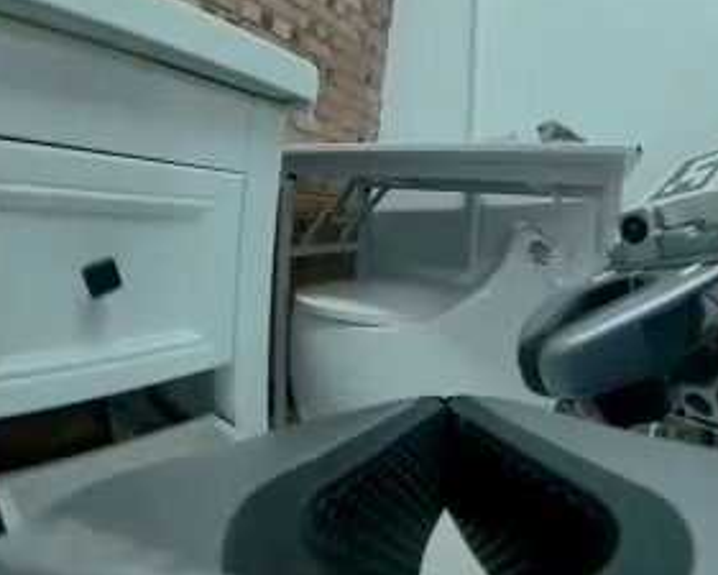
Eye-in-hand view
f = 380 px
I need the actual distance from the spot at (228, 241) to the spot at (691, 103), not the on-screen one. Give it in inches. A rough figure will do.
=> Just about 48 inches.
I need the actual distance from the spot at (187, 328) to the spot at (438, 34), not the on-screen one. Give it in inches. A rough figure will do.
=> Just about 50 inches.
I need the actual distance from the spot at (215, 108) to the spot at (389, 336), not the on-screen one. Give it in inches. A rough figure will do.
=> Just about 19 inches.
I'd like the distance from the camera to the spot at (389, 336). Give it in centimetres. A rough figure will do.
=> It's about 71 centimetres away.
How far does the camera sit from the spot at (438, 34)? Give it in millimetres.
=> 1149 millimetres or so.
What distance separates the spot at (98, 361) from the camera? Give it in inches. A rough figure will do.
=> The camera is 13 inches from the spot at (98, 361).
